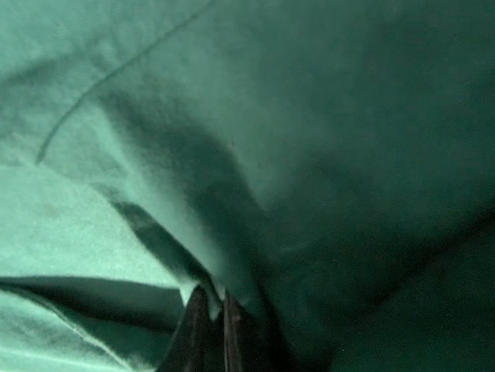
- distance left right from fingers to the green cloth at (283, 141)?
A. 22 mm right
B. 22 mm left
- A
